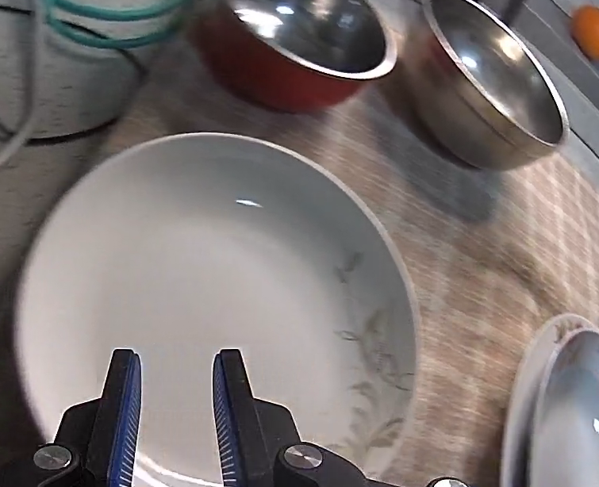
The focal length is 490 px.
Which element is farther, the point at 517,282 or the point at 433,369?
the point at 517,282

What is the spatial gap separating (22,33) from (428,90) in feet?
0.878

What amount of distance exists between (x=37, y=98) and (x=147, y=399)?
0.181 m

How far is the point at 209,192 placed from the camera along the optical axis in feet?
0.747

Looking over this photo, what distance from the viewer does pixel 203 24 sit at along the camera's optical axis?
25.6 centimetres

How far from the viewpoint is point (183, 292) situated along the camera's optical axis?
21.5 centimetres

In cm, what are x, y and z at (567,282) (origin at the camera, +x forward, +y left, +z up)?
(37.3, -23.4, -3.3)

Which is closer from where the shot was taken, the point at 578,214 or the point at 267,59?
the point at 267,59

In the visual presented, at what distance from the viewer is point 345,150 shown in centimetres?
29.8

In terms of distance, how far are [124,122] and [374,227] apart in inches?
5.38

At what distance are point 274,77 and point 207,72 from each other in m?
0.051

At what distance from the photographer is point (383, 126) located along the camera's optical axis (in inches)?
12.90

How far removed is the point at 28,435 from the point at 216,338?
0.093m

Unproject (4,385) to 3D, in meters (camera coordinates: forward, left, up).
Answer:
(0.163, 0.115, -0.058)

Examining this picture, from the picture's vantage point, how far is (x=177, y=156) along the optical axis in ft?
0.697

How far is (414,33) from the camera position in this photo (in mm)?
307

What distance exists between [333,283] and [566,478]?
0.777 feet

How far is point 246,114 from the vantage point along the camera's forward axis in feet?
0.894

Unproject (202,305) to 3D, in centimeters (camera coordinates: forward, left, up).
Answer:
(21.8, 4.4, -2.8)

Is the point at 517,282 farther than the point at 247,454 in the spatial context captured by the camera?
Yes

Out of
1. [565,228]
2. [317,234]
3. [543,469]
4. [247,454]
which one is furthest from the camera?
[565,228]

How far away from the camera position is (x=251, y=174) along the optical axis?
234 millimetres

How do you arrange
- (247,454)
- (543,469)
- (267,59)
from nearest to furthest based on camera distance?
1. (247,454)
2. (267,59)
3. (543,469)
